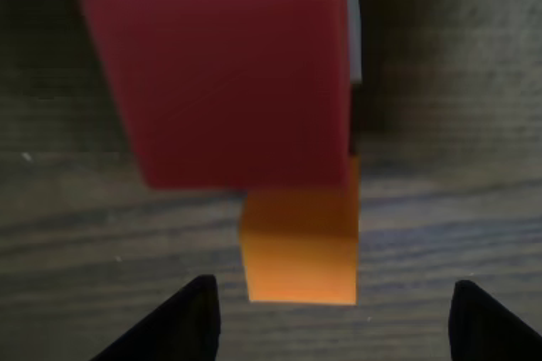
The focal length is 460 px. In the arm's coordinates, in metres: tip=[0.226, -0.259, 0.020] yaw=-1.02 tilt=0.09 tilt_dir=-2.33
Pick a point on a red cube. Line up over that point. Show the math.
Red cube: pixel (225, 58)
Spot straight below the gripper: (330, 279)
Offset right in the image ≈ -0.008 m
Offset up in the image ≈ 0.064 m
Image right, in the arm's axes = (cos(yaw), sin(yaw)) = (cos(-1.02), sin(-1.02)) = (0.523, -0.852)
Image up, in the arm's axes = (-sin(yaw), cos(yaw)) = (0.852, 0.523)
Move = offset right × image right + offset up × image up = -0.008 × (0.523, -0.852) + 0.064 × (0.852, 0.523) = (0.050, 0.040) m
Goal = tip + move = (0.226, -0.259) + (0.050, 0.040) = (0.276, -0.219) m
Distance to move = √(0.050² + 0.040²) = 0.064 m
Lined up before the move (within 0.02 m)? 0.064 ≥ 0.02, so no
